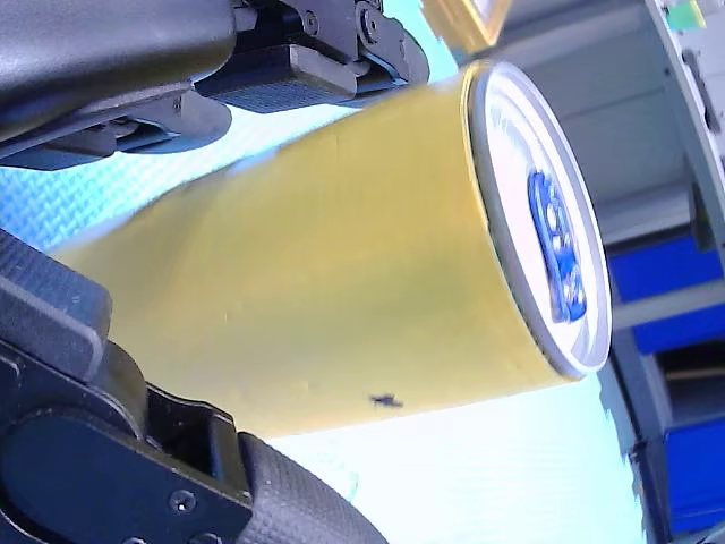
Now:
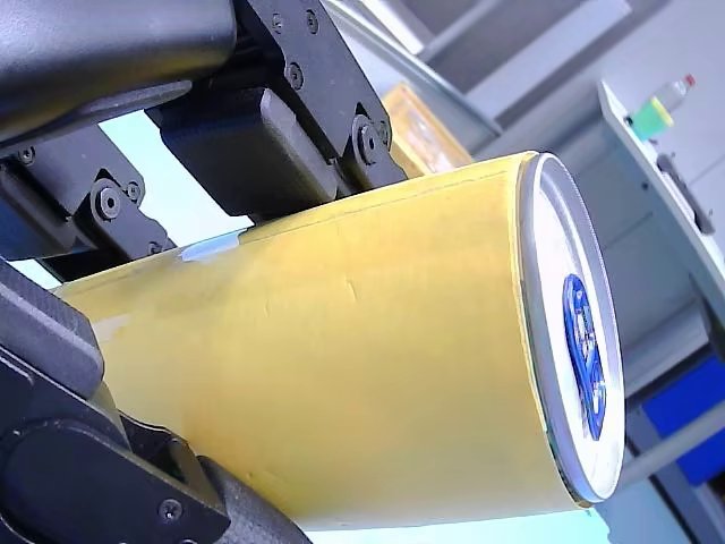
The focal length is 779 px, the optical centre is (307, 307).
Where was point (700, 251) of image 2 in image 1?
[705, 146]
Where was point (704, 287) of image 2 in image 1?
[700, 178]
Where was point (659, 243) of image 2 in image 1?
[662, 118]
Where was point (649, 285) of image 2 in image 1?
[643, 152]
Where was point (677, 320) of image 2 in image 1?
[662, 193]
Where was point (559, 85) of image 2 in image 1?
out of view
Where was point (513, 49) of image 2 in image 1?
out of view
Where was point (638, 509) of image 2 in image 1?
hidden
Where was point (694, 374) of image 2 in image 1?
[667, 249]
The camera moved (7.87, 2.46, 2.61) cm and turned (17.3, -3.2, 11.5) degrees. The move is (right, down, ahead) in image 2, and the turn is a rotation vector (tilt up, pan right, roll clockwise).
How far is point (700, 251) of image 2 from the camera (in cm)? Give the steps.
Same point in image 1: (705, 146)
Lens distortion: too large to triangulate
Estimated depth ≈ 140.2 cm
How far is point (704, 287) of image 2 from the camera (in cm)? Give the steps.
Same point in image 1: (700, 178)
Lens distortion: too large to triangulate
Estimated depth ≈ 148.1 cm
